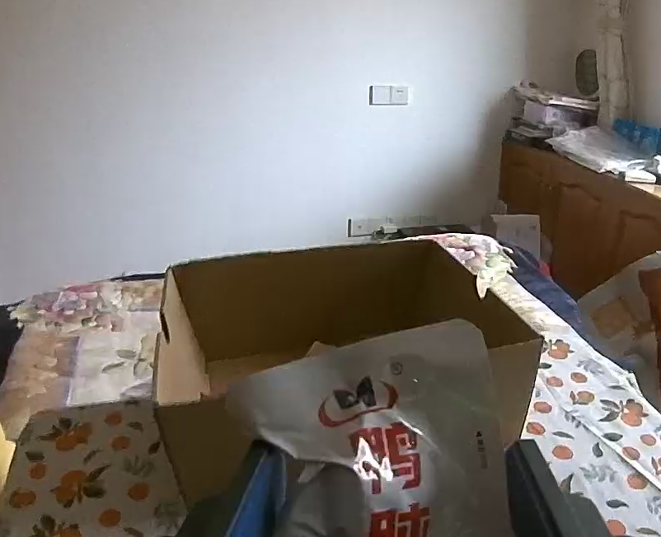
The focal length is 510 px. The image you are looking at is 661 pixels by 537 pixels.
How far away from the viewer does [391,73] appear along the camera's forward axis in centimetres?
205.3

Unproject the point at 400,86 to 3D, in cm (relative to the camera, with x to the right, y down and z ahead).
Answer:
(28.2, -79.5, 208.5)

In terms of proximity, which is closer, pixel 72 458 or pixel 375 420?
pixel 375 420

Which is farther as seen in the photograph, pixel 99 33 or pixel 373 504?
pixel 99 33

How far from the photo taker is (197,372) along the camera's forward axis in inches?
19.43

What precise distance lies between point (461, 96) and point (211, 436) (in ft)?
7.04

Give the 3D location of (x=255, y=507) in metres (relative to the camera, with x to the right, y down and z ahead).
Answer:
(-0.016, 0.048, 0.094)

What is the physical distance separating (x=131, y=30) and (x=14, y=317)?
1227mm

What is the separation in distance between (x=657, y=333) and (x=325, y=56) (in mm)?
1988

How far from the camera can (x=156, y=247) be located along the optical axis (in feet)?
6.87

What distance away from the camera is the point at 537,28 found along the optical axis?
2.09 meters

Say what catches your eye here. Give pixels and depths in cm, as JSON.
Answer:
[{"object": "silver pouch", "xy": [400, 518], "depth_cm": 10.0}, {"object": "box", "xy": [334, 304], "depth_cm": 57.9}]

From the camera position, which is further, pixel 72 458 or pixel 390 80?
pixel 390 80

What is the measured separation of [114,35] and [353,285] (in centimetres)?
172.6

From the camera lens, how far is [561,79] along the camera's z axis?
2.22 m

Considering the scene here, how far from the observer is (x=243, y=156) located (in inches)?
80.71

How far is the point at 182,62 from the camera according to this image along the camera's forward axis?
1.83 meters

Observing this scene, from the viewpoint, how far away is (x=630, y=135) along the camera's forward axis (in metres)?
1.78
